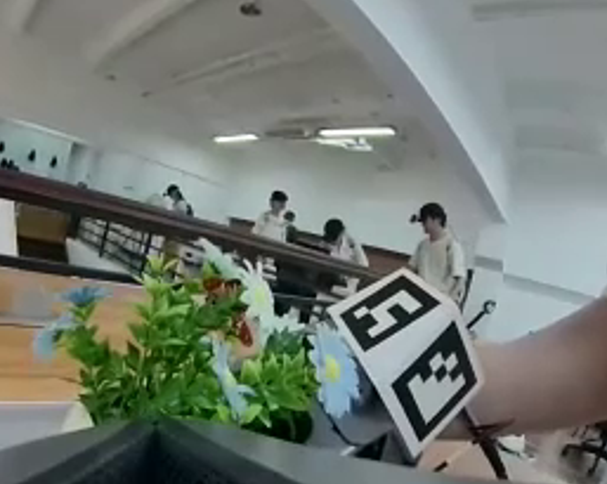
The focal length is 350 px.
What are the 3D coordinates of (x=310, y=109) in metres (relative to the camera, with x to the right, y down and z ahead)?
(0.194, -2.159, 5.909)

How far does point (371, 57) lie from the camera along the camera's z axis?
197.6cm

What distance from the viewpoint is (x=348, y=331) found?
0.756 feet

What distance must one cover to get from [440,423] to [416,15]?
2.486 metres

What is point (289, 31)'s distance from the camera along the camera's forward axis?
4183 millimetres

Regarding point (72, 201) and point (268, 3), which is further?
point (268, 3)

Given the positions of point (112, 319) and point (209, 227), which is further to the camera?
point (209, 227)

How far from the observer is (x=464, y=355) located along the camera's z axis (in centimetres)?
20.5

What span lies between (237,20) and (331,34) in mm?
1171

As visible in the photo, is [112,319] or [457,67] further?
[457,67]

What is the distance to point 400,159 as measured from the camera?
6283 millimetres

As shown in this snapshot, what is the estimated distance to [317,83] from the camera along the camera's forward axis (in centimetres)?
514.5

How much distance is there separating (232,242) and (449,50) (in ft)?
7.856

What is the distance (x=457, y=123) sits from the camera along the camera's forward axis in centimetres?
280.0

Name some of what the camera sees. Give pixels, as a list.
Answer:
- flower (183, 348)

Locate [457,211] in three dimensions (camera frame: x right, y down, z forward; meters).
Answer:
(2.351, -0.457, 5.727)

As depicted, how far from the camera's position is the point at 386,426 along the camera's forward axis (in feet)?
0.609

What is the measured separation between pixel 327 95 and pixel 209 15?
217.0 cm
